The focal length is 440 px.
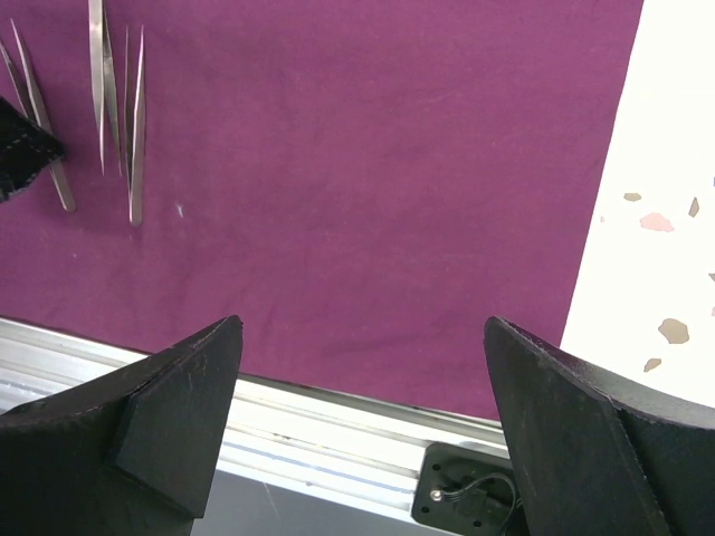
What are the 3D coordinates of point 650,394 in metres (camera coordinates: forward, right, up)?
(0.081, 0.053, -0.022)

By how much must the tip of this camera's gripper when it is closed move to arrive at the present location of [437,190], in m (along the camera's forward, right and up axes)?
(0.135, 0.047, 0.073)

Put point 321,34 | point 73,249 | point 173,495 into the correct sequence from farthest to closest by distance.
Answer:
point 73,249
point 321,34
point 173,495

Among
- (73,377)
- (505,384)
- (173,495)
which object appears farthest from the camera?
(73,377)

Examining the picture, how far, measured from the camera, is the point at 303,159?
0.962ft

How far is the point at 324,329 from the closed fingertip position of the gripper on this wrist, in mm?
177

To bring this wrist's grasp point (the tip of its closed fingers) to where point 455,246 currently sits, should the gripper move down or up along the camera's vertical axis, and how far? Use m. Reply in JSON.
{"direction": "up", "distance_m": 0.037}

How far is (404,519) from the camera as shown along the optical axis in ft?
1.15

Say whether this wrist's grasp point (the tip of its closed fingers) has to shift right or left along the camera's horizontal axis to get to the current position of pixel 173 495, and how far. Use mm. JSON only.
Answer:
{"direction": "left", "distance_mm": 41}

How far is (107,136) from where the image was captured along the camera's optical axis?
31.2 cm

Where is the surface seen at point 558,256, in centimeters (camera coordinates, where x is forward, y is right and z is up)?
(28.2, 12.3, 1.2)

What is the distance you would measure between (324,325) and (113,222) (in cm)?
17.8

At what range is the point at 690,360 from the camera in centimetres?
28.6

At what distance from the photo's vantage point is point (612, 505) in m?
0.07

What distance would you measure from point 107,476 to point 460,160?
25.2cm

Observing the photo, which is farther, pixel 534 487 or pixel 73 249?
pixel 73 249

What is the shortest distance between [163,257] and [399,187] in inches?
7.26

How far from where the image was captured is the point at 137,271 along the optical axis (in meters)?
0.34

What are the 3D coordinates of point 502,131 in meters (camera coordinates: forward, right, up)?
(0.269, 0.083, 0.088)

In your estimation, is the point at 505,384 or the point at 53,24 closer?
the point at 505,384

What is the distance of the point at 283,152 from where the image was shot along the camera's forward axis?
0.966 ft

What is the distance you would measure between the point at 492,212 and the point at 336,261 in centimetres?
10.9

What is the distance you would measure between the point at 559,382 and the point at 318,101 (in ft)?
0.80

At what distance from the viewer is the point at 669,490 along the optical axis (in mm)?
60

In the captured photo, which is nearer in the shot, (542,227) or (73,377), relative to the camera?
(542,227)

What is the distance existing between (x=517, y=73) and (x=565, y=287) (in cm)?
13.7

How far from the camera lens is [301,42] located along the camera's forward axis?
10.81 inches
